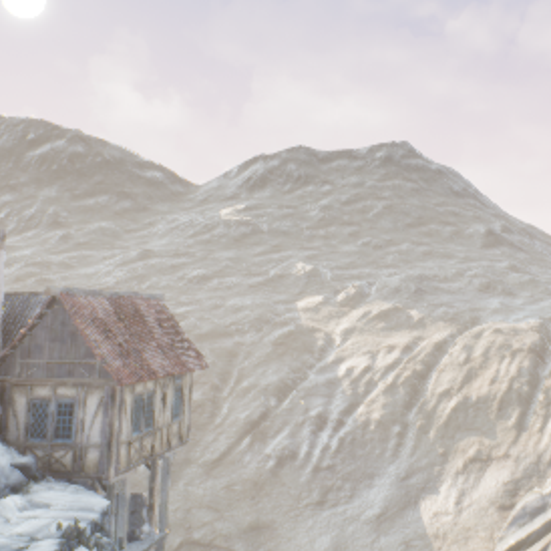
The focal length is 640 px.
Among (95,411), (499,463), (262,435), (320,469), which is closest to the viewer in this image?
(95,411)

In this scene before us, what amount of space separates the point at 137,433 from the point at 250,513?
21030 millimetres

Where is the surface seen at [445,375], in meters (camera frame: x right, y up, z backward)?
(14.66, -8.36, -53.65)

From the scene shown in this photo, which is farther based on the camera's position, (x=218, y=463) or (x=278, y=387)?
(x=278, y=387)

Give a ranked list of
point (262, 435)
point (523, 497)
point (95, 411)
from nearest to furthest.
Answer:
point (95, 411)
point (523, 497)
point (262, 435)

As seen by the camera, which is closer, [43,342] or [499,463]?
[43,342]

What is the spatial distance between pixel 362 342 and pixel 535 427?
2210 centimetres

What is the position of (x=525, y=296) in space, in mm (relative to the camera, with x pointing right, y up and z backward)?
(31157, -2681, -75821)

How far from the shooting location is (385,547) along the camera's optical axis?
37671mm

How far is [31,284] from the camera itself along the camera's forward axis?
8436 cm

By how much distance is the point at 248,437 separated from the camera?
49732 millimetres

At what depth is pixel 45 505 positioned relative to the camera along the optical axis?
18.5m

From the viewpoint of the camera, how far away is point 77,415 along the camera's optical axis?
2299 centimetres

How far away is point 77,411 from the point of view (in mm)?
22992

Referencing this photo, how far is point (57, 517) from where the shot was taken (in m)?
17.7

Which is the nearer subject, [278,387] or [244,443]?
[244,443]

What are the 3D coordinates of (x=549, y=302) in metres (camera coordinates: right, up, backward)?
(32.60, -3.30, -72.04)

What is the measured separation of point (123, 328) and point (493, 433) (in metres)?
30.6

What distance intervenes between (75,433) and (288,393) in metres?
34.2

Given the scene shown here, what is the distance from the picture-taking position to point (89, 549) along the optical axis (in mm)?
15290

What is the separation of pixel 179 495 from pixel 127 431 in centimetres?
2298

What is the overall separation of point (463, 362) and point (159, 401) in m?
35.4

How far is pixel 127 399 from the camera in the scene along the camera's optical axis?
23.4 meters
